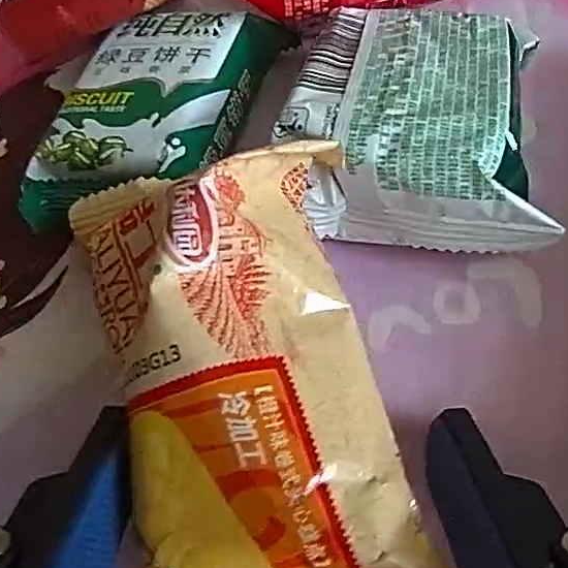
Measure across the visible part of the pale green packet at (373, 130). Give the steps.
Real size ≈ 5.3 cm
Edges: (275, 130), (519, 130)
Size in the image = 519 - 275 = 244 px
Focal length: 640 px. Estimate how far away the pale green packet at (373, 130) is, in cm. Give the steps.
Depth = focal length · real size / size in the image = 640 · 5.3 / 244 = 13.9 cm
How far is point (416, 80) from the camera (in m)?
0.138
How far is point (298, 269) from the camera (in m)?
0.104
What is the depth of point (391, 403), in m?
0.127
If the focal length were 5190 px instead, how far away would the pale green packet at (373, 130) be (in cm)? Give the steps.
Depth = focal length · real size / size in the image = 5190 · 5.3 / 244 = 112.7 cm
